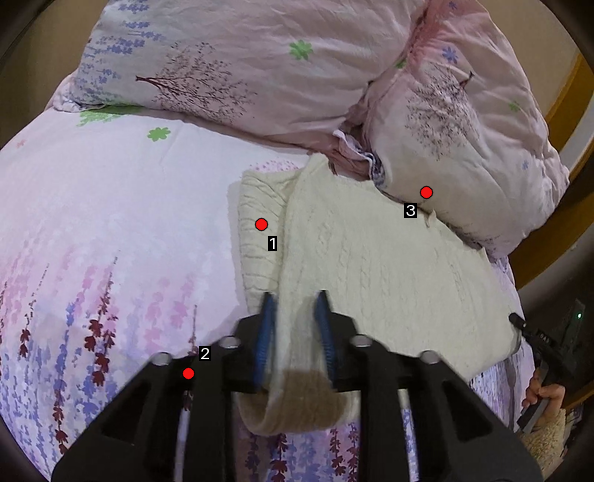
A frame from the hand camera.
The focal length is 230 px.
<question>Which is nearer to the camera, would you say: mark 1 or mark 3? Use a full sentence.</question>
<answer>Weighing mark 1 against mark 3 for camera distance, the nearer is mark 1.</answer>
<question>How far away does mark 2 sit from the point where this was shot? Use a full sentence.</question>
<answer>Mark 2 has a depth from the camera of 6.2 cm.</answer>
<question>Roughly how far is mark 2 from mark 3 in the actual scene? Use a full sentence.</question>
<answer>From mark 2 to mark 3 it is 33.0 cm.</answer>
